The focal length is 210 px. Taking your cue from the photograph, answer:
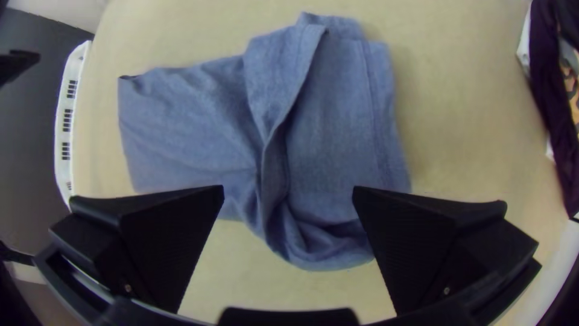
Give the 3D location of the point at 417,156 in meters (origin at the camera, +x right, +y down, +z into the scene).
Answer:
(0.114, 0.016, 0.160)

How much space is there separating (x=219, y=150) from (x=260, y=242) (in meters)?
0.112

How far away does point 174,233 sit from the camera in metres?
0.060

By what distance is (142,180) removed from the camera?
0.215 meters

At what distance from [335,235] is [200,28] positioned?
265mm

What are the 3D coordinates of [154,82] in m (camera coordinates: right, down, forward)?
(-0.144, -0.059, 0.180)

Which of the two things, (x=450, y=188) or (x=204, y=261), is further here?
(x=204, y=261)

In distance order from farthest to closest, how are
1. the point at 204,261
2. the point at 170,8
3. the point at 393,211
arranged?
1. the point at 170,8
2. the point at 204,261
3. the point at 393,211

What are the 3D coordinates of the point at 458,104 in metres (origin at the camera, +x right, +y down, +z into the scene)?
(0.161, -0.032, 0.148)

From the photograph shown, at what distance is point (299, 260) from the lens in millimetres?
111

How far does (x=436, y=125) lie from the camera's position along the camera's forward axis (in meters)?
0.155

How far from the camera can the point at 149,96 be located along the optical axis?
0.181 m

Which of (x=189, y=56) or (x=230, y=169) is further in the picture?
(x=189, y=56)

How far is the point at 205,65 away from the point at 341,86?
0.356 feet

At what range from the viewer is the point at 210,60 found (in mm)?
212

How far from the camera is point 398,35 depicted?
0.162 meters

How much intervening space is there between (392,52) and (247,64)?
13.3cm

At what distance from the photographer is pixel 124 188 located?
25.6 centimetres

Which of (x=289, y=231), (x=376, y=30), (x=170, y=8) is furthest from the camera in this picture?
(x=170, y=8)

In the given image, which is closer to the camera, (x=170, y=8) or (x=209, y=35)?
(x=209, y=35)

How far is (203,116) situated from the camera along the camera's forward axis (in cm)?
14.9

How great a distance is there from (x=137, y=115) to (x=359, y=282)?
302 millimetres
